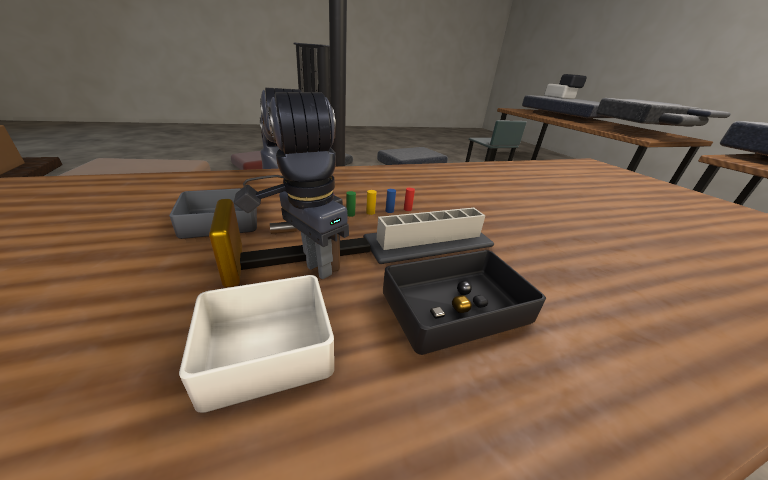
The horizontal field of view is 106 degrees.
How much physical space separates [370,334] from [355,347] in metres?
0.029

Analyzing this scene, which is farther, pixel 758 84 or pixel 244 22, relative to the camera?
pixel 244 22

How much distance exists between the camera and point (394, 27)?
5.571 m

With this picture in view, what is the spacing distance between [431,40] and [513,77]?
6.429 ft

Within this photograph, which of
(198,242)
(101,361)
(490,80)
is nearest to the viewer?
(101,361)

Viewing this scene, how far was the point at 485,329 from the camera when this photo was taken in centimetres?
38.4

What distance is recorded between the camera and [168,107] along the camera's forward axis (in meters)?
4.982

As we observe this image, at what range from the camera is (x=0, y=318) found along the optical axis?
0.363m

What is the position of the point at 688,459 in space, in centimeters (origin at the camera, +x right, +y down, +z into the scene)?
(30.1, 21.7, 28.6)

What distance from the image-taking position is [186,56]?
15.532ft

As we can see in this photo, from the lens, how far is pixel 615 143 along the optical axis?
4615 mm

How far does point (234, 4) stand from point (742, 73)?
687.6 centimetres

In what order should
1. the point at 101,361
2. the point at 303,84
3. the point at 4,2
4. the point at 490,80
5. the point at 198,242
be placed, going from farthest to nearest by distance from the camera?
the point at 490,80 → the point at 4,2 → the point at 303,84 → the point at 198,242 → the point at 101,361

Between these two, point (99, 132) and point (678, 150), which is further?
point (99, 132)

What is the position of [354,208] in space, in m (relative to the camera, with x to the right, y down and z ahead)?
(-0.069, -0.073, 0.673)

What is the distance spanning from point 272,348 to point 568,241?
0.648 meters

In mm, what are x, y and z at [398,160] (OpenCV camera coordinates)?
(183, -1006, 3668)

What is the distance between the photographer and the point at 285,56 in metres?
5.199

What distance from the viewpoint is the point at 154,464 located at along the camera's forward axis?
24.9 cm

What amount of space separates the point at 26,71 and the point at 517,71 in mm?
8357

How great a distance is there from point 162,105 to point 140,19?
3.876 ft

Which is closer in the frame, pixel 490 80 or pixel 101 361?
pixel 101 361

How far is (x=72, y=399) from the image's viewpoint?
28.9cm
